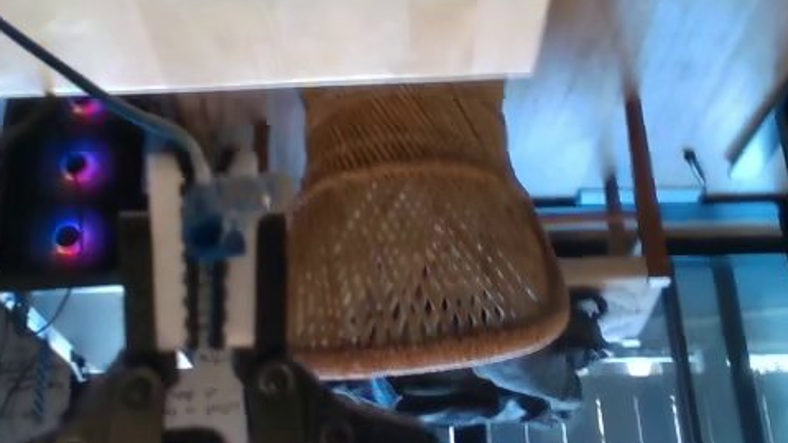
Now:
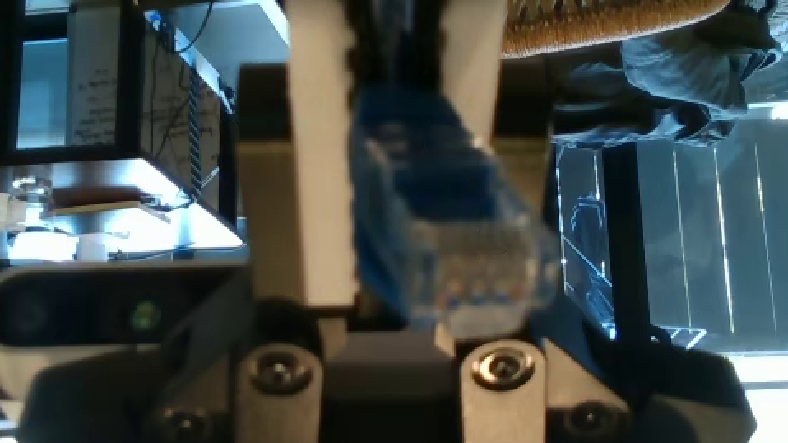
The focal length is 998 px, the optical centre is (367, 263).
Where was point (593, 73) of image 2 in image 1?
hidden
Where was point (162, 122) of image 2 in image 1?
[9, 374]
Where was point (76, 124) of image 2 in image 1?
out of view
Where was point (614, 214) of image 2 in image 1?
out of view
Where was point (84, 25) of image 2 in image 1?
out of view
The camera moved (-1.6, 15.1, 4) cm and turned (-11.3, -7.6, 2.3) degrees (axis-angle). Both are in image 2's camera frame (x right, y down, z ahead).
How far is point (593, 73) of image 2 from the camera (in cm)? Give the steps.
Same point in image 1: hidden, so can't triangulate
Estimated depth ≈ 185.4 cm
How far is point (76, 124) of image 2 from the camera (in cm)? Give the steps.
Same point in image 1: out of view, so can't triangulate
Estimated depth ≈ 249.0 cm
